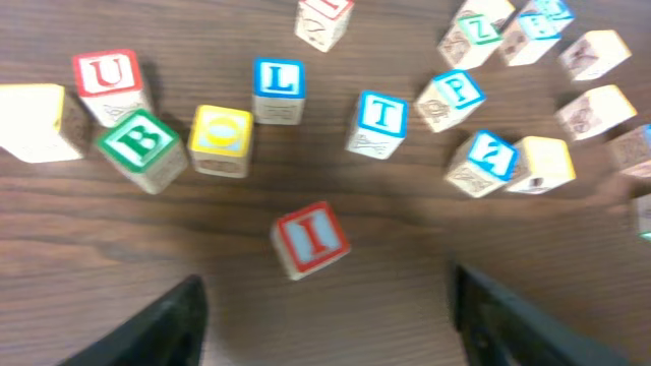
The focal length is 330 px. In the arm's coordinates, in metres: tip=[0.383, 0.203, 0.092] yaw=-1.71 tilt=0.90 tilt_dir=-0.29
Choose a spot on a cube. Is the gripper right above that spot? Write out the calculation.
Cube: at (308, 239)
Where the gripper would land: (289, 322)
Error right in the picture ≈ 0.006 m
Error up in the picture ≈ 0.038 m
Picture right, in the arm's axes = (cos(yaw), sin(yaw)) = (cos(-1.71), sin(-1.71)) = (-0.139, -0.990)
Picture up, in the arm's axes = (-sin(yaw), cos(yaw)) = (0.990, -0.139)
Move = error right * picture right + error up * picture up = 0.006 * (-0.139, -0.990) + 0.038 * (0.990, -0.139) = (0.037, -0.011) m
Target = tip + move = (0.383, 0.203) + (0.037, -0.011) = (0.420, 0.192) m
Distance to move = sqrt(0.037^2 + (-0.011)^2) = 0.039 m
Lined up (within 0.02 m)? 0.039 >= 0.02, so no
